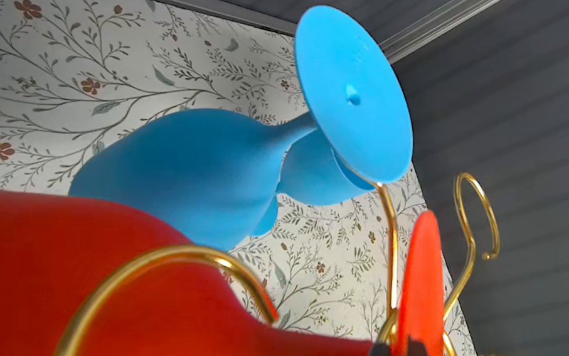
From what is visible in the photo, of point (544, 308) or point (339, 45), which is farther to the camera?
point (544, 308)

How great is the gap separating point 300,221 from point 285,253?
4.8cm

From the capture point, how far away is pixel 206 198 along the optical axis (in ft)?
0.710

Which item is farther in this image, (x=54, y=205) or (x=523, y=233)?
(x=523, y=233)

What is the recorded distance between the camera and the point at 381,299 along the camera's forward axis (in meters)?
0.636

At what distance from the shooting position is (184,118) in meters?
0.231

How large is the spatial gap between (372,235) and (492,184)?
30.0cm

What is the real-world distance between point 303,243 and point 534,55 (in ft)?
1.780

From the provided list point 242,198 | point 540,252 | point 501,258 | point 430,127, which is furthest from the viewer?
point 430,127

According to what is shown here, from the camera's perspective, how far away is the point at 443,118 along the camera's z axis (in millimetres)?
839

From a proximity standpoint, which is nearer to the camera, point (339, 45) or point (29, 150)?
point (339, 45)

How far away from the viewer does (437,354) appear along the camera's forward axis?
111mm

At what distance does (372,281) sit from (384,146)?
0.491 meters

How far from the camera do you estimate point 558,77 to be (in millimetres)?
669

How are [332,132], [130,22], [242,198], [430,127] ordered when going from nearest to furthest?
1. [332,132]
2. [242,198]
3. [130,22]
4. [430,127]

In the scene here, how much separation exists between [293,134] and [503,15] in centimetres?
73.0

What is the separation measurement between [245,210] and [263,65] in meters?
0.420

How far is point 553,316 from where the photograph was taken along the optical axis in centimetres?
71.7

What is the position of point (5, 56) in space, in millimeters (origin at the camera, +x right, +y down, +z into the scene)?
(-218, -96, 407)

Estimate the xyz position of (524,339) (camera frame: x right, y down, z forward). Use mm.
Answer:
(461, 294, 760)

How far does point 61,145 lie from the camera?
0.416 metres

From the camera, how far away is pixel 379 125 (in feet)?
0.595

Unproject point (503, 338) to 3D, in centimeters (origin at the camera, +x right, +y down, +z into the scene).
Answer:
(43.2, 29.9, 79.1)
